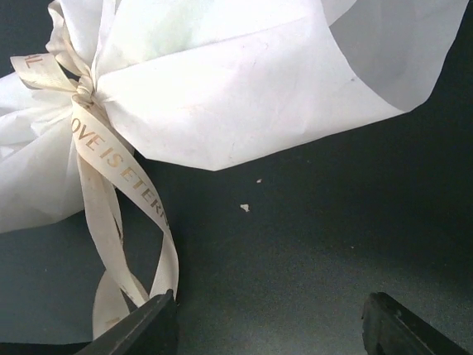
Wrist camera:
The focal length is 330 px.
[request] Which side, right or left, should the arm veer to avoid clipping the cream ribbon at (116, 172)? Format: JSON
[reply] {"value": "right"}
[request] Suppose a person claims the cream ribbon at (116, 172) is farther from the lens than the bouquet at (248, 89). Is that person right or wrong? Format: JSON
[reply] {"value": "right"}
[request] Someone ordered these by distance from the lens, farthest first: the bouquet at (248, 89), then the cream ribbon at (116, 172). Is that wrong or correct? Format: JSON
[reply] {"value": "wrong"}
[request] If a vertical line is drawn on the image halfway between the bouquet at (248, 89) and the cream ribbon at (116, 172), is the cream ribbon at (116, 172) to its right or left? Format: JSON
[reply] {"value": "left"}
